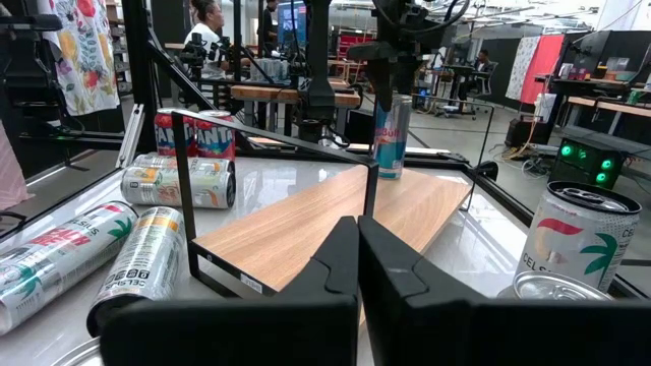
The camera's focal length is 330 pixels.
1. How far from the camera would you say the slim blue-and-silver can at column 390, row 132 is?
Approx. 21.2 inches.
2. Depth to the point at column 181, row 188, please.
Approx. 12.8 inches.
3. How much more distant than the point at column 206, row 181 is the point at column 421, row 131?
Approx. 131.7 inches.
4. the camera and the point at column 553, row 243 less than 14 inches apart? Yes or no?
Yes.
5. I want to know how far the point at column 593, row 237 is from the camera.
Approx. 8.5 inches.
6. Which object has the greater depth, the point at column 203, row 81 or the point at column 20, row 296?
The point at column 203, row 81.
7. Please estimate how far the point at column 553, row 243 lies from the slim blue-and-silver can at column 390, row 132.
Approx. 13.1 inches.
8. what's the real distance the point at column 181, row 188 to the point at column 203, row 81
Approx. 91.4 inches.
